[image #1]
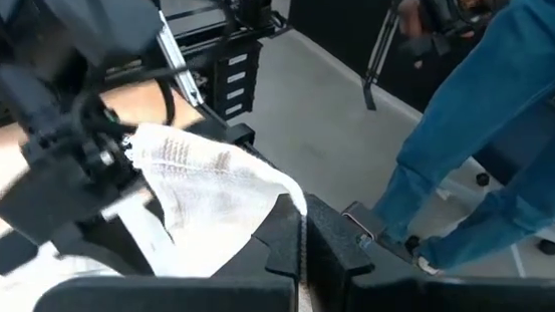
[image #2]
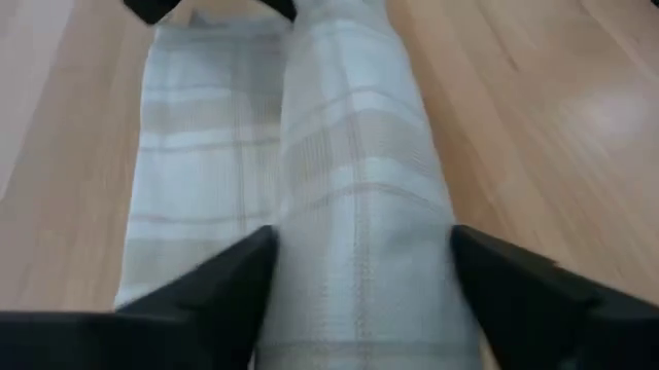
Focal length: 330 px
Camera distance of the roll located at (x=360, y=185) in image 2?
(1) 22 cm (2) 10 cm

2

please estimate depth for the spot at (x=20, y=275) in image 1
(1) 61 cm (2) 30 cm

2

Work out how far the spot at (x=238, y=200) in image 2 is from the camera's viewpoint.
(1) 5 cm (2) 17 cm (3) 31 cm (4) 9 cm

2

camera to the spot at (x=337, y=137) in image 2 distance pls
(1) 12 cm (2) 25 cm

1

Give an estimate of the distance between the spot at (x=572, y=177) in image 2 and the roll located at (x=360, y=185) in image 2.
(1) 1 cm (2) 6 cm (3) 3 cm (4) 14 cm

4

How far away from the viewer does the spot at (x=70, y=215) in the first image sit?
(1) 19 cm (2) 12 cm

1

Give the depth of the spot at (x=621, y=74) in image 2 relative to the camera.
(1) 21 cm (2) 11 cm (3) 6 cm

1

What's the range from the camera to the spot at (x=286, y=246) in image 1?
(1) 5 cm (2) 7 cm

2

